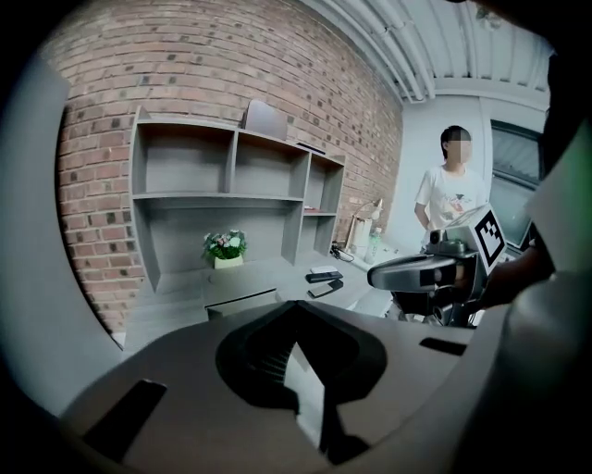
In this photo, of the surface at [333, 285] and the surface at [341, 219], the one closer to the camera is the surface at [333, 285].
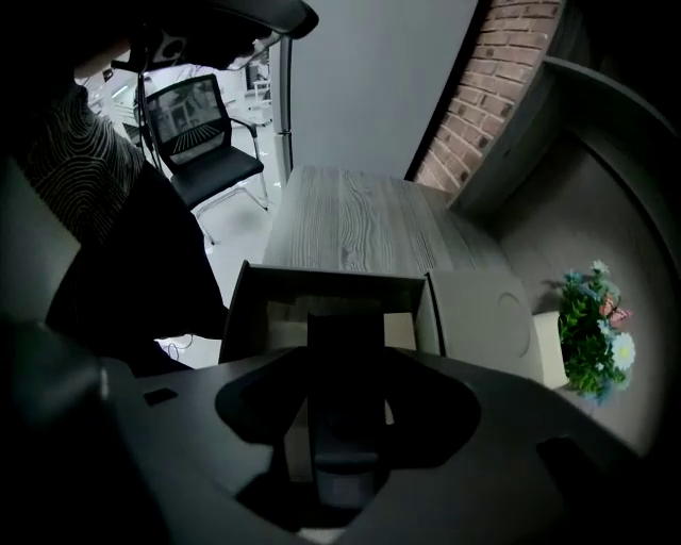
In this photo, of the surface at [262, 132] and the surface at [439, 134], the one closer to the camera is the surface at [439, 134].
